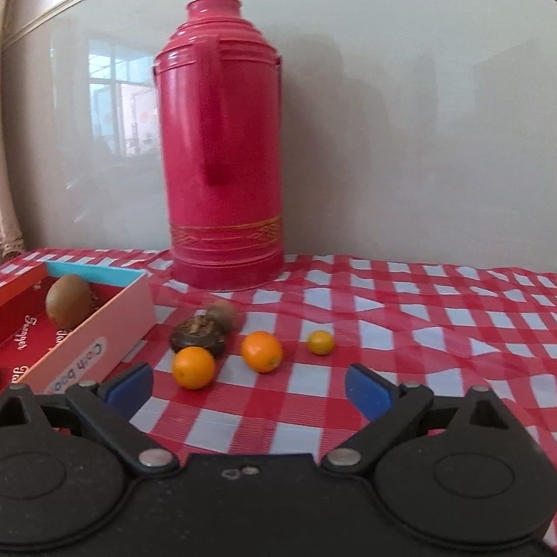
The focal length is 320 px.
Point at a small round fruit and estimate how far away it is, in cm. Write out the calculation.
Location: (321, 343)
Edges: (306, 342), (334, 342)
Apparent size = 334 − 306 = 28 px
Real size ≈ 2.3 cm
Depth = focal length × real size ÷ apparent size = 320 × 2.3 ÷ 28 = 26.3 cm
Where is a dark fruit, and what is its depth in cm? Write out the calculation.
Location: (200, 331)
Edges: (172, 331), (224, 338)
Apparent size = √((224 − 172)² + (338 − 331)²) = 52 px
Real size ≈ 4.4 cm
Depth = focal length × real size ÷ apparent size = 320 × 4.4 ÷ 52 = 27.1 cm
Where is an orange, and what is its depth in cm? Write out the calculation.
Location: (259, 348)
Edges: (251, 333), (272, 370)
Apparent size = √((272 − 251)² + (370 − 333)²) = 43 px
Real size ≈ 3.3 cm
Depth = focal length × real size ÷ apparent size = 320 × 3.3 ÷ 43 = 24.6 cm
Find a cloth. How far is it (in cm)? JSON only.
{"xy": [519, 333], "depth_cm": 25.0}
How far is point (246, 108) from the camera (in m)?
0.286
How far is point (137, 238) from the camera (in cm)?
55.2
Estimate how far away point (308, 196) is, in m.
0.446
